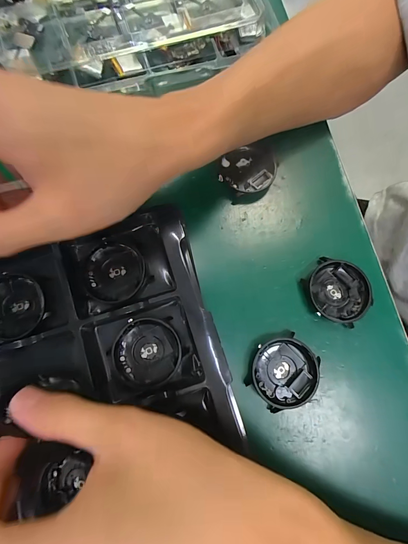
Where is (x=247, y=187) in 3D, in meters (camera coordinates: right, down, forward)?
(0.034, -0.068, 0.220)

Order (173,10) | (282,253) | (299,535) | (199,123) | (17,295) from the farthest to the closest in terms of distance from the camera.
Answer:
(282,253) → (173,10) → (17,295) → (199,123) → (299,535)

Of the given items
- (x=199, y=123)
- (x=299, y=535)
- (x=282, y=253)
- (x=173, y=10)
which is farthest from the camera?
(x=282, y=253)

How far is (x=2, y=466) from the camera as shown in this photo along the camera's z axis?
0.139 m

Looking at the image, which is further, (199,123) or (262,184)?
(262,184)

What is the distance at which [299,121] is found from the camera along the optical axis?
213mm

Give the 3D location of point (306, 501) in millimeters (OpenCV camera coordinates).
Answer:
(45, 101, 121)

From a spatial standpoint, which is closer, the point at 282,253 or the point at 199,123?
the point at 199,123

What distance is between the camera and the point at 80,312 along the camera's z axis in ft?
0.618

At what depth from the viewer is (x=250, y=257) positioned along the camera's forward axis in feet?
1.813

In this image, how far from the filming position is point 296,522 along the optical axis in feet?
0.367

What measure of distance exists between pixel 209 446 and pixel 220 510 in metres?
0.024

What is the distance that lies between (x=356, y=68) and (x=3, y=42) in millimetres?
281

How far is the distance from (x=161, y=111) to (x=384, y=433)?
66.5 centimetres

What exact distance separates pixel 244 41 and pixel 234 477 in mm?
329

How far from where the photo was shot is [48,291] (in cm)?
19.8

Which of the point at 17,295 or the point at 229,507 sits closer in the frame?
the point at 229,507

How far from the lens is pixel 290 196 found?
52.2 centimetres

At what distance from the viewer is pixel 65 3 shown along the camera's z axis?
0.235m

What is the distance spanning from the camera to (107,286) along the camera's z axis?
194 millimetres

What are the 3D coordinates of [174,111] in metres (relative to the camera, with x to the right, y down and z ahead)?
(-0.016, -0.086, 0.147)

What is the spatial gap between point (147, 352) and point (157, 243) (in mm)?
78

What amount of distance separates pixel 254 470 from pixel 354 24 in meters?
0.278
